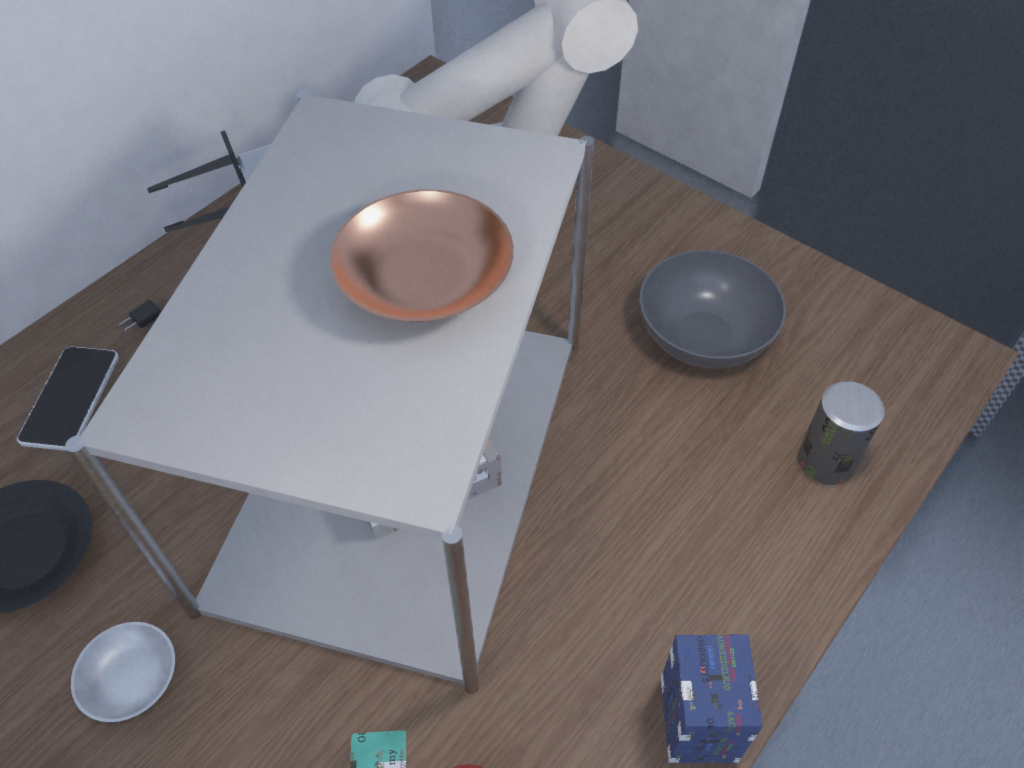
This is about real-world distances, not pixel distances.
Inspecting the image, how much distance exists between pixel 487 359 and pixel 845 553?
51.1 cm

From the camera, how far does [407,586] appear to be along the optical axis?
3.284 ft

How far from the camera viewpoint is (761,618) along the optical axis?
0.99 meters

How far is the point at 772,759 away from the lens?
60.63 inches

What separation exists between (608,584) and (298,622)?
333 mm

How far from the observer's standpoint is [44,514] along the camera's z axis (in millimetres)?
1067

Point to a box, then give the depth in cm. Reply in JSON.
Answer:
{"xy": [710, 699], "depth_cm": 82.1}

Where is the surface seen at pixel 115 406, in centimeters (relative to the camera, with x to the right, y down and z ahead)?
(-32.1, 1.8, 75.3)

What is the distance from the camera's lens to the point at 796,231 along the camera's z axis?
2.28 metres

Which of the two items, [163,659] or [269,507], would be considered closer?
[163,659]

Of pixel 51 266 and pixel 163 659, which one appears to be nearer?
pixel 163 659

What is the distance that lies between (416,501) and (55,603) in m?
0.54

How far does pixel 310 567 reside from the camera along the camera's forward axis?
1.01 metres

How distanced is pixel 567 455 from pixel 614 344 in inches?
7.22

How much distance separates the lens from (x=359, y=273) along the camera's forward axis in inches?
32.50

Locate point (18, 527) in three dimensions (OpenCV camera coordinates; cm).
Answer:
(-56.1, 16.3, 105.7)

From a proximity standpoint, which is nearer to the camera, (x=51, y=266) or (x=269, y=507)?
(x=269, y=507)

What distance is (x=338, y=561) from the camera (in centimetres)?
101.9
